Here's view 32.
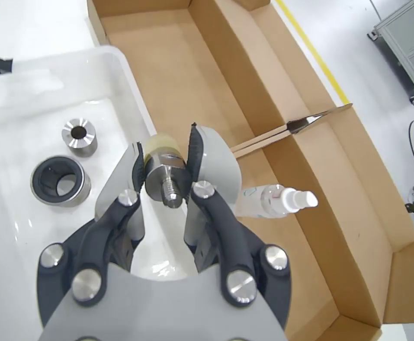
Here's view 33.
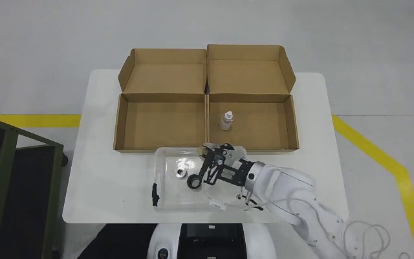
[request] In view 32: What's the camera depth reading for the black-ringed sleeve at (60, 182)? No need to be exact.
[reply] About 25 cm from the camera.
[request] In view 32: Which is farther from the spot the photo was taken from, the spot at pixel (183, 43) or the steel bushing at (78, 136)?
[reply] The spot at pixel (183, 43) is farther.
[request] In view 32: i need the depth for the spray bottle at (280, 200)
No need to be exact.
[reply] 24 cm or so.
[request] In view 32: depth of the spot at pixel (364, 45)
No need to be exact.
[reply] The spot at pixel (364, 45) sits about 205 cm away.
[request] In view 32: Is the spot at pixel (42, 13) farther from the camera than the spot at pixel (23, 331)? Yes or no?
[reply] Yes.
